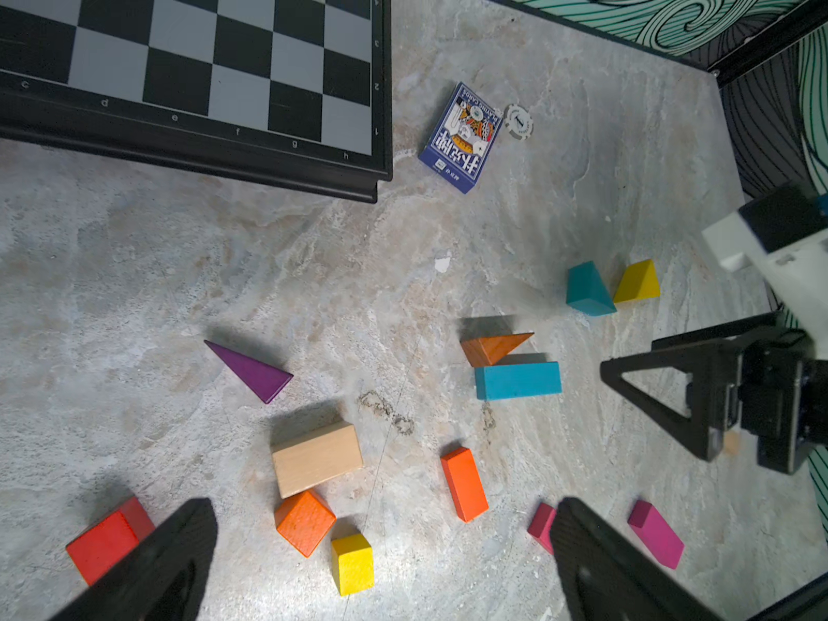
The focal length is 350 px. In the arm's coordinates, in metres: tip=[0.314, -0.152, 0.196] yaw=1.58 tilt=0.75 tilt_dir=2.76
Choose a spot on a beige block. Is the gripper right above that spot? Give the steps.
Beige block: at (318, 456)
Going straight down, the gripper lands at: (304, 444)
Error right in the image ≈ 0.009 m
Error up in the image ≈ -0.008 m
Image right, in the arm's axes = (cos(yaw), sin(yaw)) = (cos(1.58), sin(1.58)) = (-0.009, 1.000)
Image up, in the arm's axes = (-sin(yaw), cos(yaw)) = (-1.000, -0.009)
Move = error right × image right + error up × image up = 0.009 × (-0.009, 1.000) + (-0.008) × (-1.000, -0.009) = (0.008, 0.009) m
Goal = tip + move = (0.314, -0.152) + (0.008, 0.009) = (0.322, -0.143) m
Distance to move = √(0.008² + 0.009²) = 0.012 m
Lined up (within 0.02 m)? 0.012 < 0.02, so yes
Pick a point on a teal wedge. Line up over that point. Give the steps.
Teal wedge: at (588, 291)
Going straight down, the gripper lands at: (304, 444)
Error right in the image ≈ 0.279 m
Error up in the image ≈ 0.127 m
Image right, in the arm's axes = (cos(yaw), sin(yaw)) = (cos(1.58), sin(1.58)) = (-0.009, 1.000)
Image up, in the arm's axes = (-sin(yaw), cos(yaw)) = (-1.000, -0.009)
Move = error right × image right + error up × image up = 0.279 × (-0.009, 1.000) + 0.127 × (-1.000, -0.009) = (-0.130, 0.278) m
Goal = tip + move = (0.314, -0.152) + (-0.130, 0.278) = (0.184, 0.126) m
Distance to move = √((-0.130)² + 0.278²) = 0.307 m
Lined up before the move (within 0.02 m)? 0.307 ≥ 0.02, so no
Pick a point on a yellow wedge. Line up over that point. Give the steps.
Yellow wedge: at (637, 281)
Going straight down, the gripper lands at: (304, 444)
Error right in the image ≈ 0.362 m
Error up in the image ≈ 0.148 m
Image right, in the arm's axes = (cos(yaw), sin(yaw)) = (cos(1.58), sin(1.58)) = (-0.009, 1.000)
Image up, in the arm's axes = (-sin(yaw), cos(yaw)) = (-1.000, -0.009)
Move = error right × image right + error up × image up = 0.362 × (-0.009, 1.000) + 0.148 × (-1.000, -0.009) = (-0.151, 0.361) m
Goal = tip + move = (0.314, -0.152) + (-0.151, 0.361) = (0.163, 0.209) m
Distance to move = √((-0.151)² + 0.361²) = 0.391 m
Lined up before the move (within 0.02 m)? 0.391 ≥ 0.02, so no
